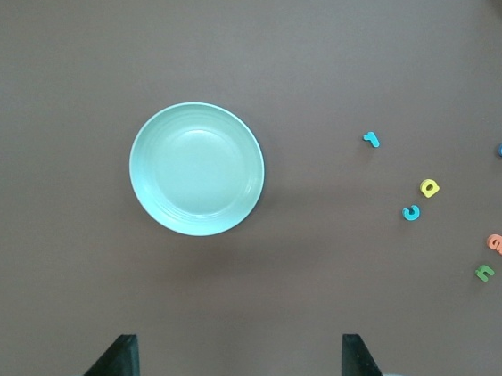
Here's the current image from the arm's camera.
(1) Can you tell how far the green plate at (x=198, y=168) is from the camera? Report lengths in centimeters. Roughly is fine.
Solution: 53 cm
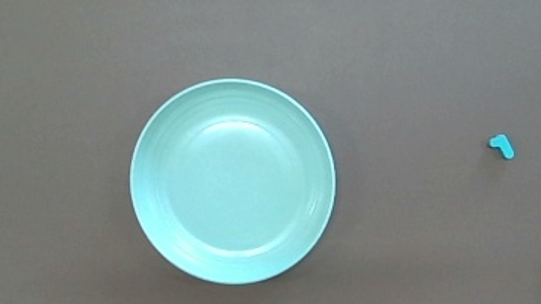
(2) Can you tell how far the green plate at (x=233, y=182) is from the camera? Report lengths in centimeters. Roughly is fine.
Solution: 58 cm
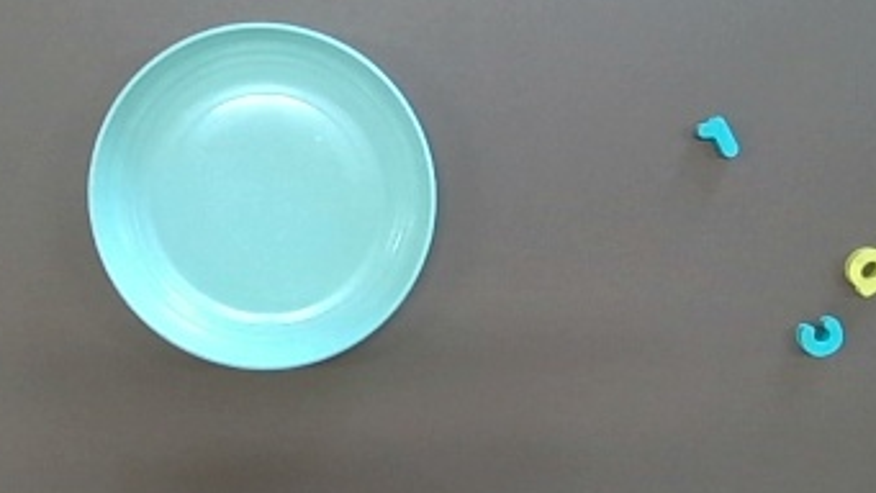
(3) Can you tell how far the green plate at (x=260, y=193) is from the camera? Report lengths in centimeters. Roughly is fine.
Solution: 59 cm
